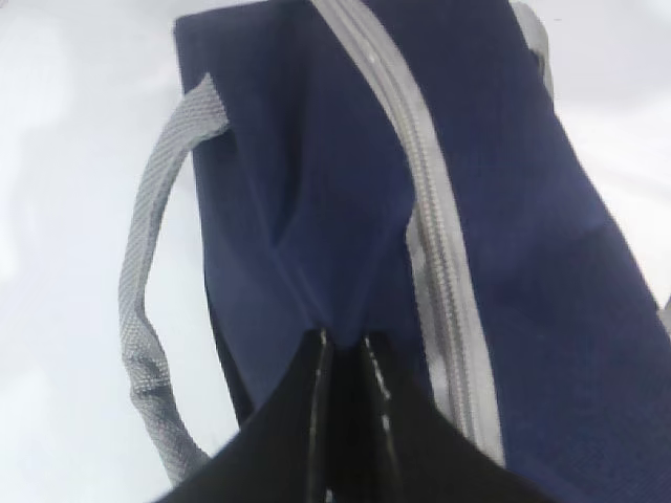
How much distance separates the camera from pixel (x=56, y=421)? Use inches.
14.1 inches.
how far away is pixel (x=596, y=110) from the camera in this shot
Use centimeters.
40.2 centimeters.
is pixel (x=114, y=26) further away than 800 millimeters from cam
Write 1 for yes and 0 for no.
0
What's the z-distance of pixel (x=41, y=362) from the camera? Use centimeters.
36.8 centimeters.
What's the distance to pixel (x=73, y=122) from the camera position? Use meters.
0.410 meters.
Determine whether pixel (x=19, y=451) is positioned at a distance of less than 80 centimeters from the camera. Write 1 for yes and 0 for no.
1
